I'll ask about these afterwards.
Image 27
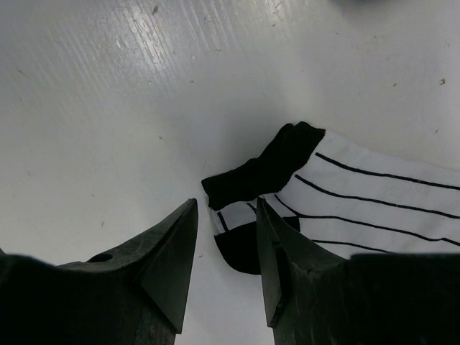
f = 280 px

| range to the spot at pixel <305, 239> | 94 millimetres |
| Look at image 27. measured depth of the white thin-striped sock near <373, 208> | 166 millimetres |
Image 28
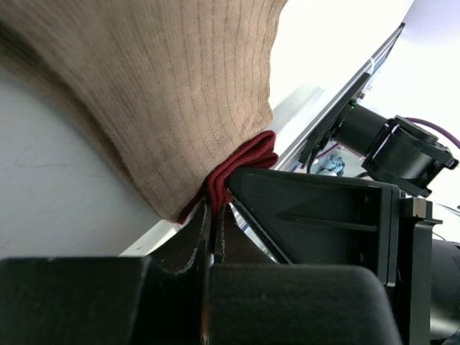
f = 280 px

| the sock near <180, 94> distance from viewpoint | 91 millimetres |
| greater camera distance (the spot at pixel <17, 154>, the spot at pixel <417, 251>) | the spot at pixel <417, 251> |
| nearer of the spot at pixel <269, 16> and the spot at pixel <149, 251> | the spot at pixel <269, 16> |
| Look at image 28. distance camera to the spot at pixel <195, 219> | 113 millimetres |
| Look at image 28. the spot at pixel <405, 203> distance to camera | 135 millimetres |
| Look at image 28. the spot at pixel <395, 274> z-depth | 131 millimetres |
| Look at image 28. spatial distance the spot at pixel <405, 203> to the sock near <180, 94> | 117 millimetres |
